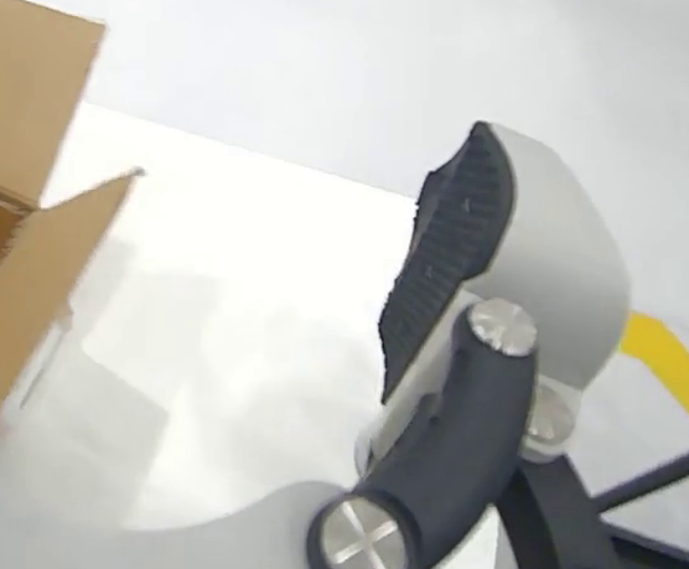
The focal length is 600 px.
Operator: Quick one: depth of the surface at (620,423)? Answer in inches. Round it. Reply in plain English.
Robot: From the viewpoint of this photo, the surface at (620,423) is 47 in away.
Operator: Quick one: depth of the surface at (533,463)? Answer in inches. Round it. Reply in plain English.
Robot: From the viewpoint of this photo, the surface at (533,463) is 4 in away.
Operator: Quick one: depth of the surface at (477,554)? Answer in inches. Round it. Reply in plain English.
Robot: From the viewpoint of this photo, the surface at (477,554) is 18 in away.
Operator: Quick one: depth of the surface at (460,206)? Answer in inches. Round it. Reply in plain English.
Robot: From the viewpoint of this photo, the surface at (460,206) is 4 in away.
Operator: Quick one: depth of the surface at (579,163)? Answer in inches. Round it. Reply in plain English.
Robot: From the viewpoint of this photo, the surface at (579,163) is 60 in away.
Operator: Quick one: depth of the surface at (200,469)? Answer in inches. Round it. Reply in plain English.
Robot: From the viewpoint of this photo, the surface at (200,469) is 17 in away.
